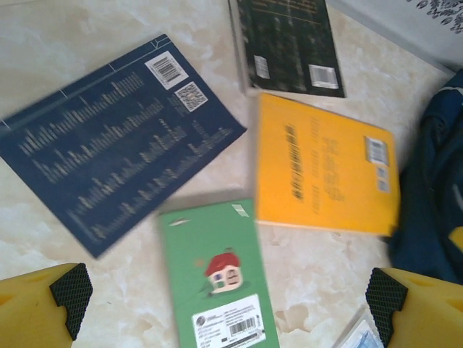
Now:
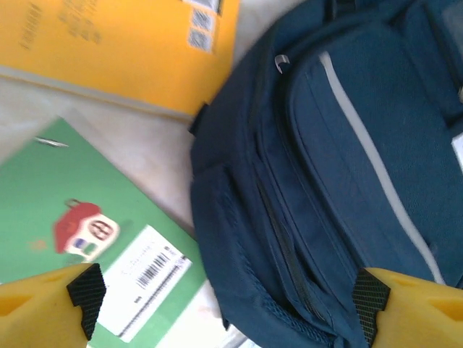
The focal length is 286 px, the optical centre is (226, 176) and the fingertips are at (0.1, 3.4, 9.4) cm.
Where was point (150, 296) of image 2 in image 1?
[231, 343]
